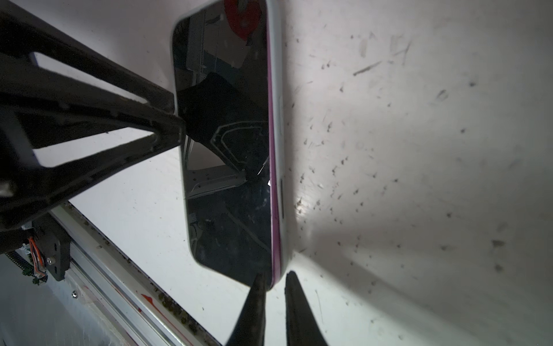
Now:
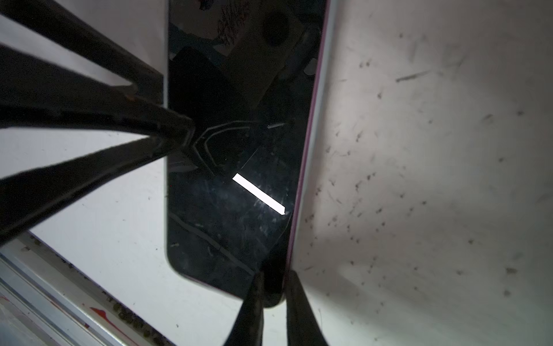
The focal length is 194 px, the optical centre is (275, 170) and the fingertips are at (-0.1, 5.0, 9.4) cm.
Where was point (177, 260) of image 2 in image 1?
[197, 252]
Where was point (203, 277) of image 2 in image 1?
[216, 266]
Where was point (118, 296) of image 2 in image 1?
[161, 285]
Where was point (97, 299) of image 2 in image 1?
[146, 288]
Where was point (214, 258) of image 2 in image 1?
[221, 248]
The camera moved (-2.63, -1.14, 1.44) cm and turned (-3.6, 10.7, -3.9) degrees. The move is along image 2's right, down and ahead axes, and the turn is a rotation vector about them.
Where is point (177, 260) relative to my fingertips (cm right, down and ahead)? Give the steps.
Match in image 1: (197, 252)
Lens distortion: small
Corrected for the turn = (197, 252) rotated by (3.6, -10.7, 3.9) degrees = (148, 238)
Parallax in x = 148 - 177 = -29 px
Pixels from centre = 148 - 275 = -127 px
Depth = (focal length * move right - pixels from centre * move ahead) / parallax = (194 * (-2.63) - (-127) * 1.44) / (-29) = (-510.22 - (-182.88)) / (-29) = -327.34 / (-29) = 11.3 cm
Right of the camera ~ -5.7 cm
Down from the camera ~ 4.9 cm
From the fingertips = (right, down, depth) - fingertips = (-5.7, 4.9, 11.3) - (-0.1, 5.0, 9.4) = (-5.6, -0.1, 1.9) cm
Between the fingers? no
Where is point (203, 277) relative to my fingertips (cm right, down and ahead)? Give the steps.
Match in image 1: (216, 266)
Lens distortion: small
Corrected for the turn = (216, 266) rotated by (3.6, -10.7, 3.9) degrees = (169, 253)
Parallax in x = 169 - 203 = -34 px
Pixels from centre = 169 - 275 = -106 px
Depth = (focal length * move right - pixels from centre * move ahead) / parallax = (194 * (-2.63) - (-106) * 1.44) / (-34) = (-510.22 - (-152.64)) / (-34) = -357.58 / (-34) = 10.5 cm
Right of the camera ~ -3.9 cm
Down from the camera ~ 5.5 cm
From the fingertips = (right, down, depth) - fingertips = (-3.9, 5.5, 10.5) - (-0.1, 5.0, 9.4) = (-3.8, 0.5, 1.1) cm
Between the fingers? maybe
